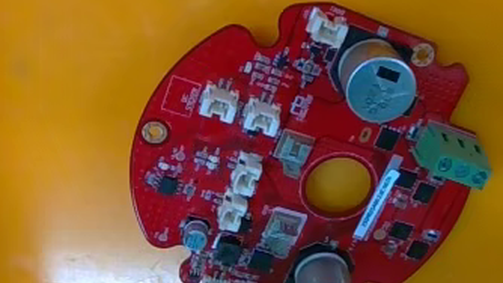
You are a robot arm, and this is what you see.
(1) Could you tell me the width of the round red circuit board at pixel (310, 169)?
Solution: 92 mm
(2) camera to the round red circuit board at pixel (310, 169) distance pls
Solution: 157 mm
